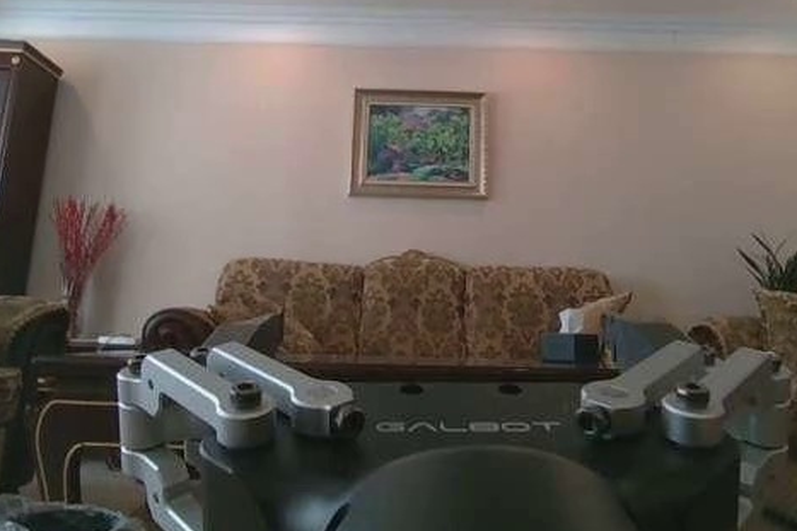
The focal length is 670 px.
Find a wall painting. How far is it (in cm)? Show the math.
Pixel: (418, 140)
Edge pixels: (353, 142), (486, 145)
Apparent span = sqrt((486 - 353)^2 + (145 - 142)^2) = 133 px
Real span: about 76.6 cm
Distance from the camera = focal length * real span / apparent span = 670 * 76.6 / 133 = 385.9 cm
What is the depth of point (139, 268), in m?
3.67
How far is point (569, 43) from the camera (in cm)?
403.6
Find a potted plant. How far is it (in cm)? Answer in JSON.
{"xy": [787, 267], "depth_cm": 340.5}
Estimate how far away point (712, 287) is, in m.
3.66
